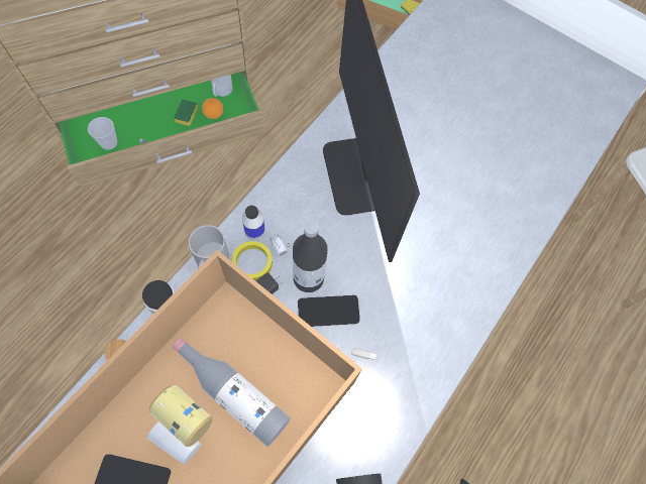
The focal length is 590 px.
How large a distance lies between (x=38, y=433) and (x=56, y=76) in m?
1.187

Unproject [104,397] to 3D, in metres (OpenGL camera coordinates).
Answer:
(-0.464, -0.331, -1.262)

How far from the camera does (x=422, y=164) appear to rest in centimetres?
157.8

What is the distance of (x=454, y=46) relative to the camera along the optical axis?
5.713 ft

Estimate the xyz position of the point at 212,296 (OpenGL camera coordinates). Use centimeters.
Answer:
(-26.3, -13.1, -140.9)

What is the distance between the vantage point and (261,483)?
4.111 ft

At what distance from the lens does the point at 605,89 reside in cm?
170.4

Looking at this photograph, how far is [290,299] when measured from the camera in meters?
1.417

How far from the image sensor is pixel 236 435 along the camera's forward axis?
4.229ft

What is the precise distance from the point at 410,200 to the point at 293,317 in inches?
13.69

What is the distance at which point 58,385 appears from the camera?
6.598 feet

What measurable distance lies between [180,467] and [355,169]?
2.718 feet

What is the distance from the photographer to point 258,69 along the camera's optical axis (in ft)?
8.403

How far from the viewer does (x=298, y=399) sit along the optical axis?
4.341ft

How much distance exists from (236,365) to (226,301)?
154 mm

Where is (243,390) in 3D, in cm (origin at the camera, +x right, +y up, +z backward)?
(-16.8, -31.6, -125.5)

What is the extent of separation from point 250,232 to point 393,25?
1.616 metres

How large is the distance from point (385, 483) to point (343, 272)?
488 millimetres
